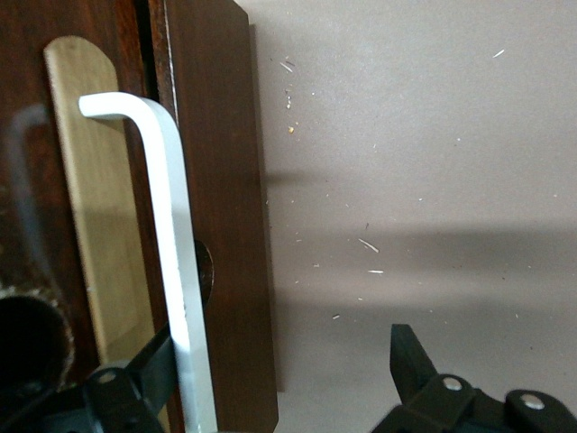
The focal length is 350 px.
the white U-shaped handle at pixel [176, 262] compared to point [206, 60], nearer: The white U-shaped handle at pixel [176, 262]
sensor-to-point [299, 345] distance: 29 centimetres
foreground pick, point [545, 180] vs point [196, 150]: Point [196, 150]
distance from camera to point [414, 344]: 13 centimetres
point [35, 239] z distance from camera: 12 centimetres
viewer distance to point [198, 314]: 14 centimetres
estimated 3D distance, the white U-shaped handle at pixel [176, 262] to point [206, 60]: 12 centimetres
